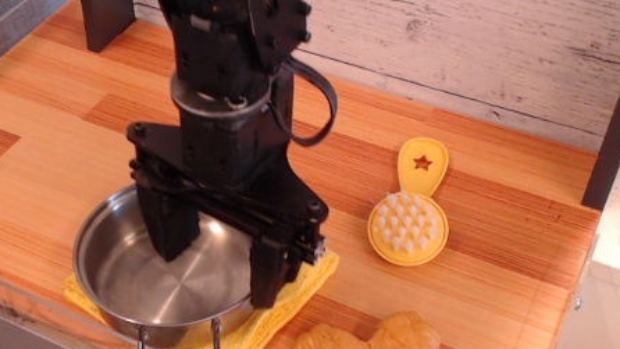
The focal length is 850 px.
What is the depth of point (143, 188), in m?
0.379
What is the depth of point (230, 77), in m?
0.311
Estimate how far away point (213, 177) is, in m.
0.351
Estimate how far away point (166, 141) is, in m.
0.375
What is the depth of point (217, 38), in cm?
30.2
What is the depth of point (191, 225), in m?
0.414
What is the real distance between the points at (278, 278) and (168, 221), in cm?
6.4
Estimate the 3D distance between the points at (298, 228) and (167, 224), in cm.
7.1
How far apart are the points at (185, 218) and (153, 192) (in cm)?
3.4
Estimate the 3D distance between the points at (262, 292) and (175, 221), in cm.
5.6
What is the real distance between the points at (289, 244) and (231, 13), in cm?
10.1
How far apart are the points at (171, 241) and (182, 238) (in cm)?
1.0
